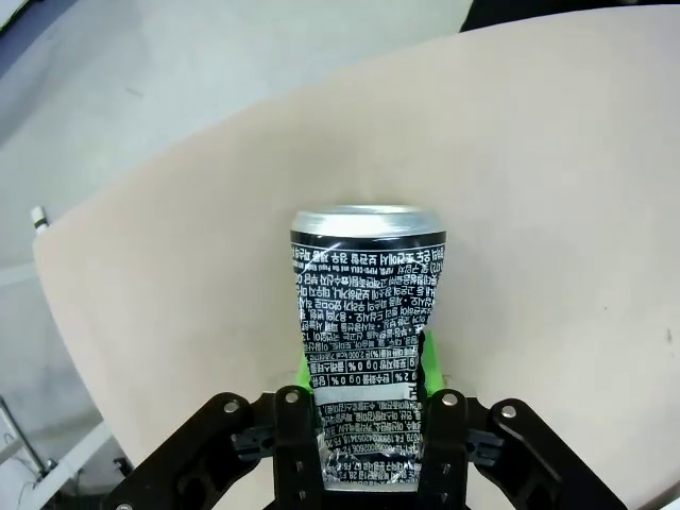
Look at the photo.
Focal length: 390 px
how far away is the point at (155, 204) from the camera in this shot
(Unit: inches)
6 inches.

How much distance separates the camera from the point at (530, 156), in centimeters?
14 centimeters.

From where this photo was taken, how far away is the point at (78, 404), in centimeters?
124 centimeters.

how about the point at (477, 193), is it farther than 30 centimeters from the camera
No.

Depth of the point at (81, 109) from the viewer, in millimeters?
1044 millimeters.

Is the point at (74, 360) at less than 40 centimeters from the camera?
Yes.

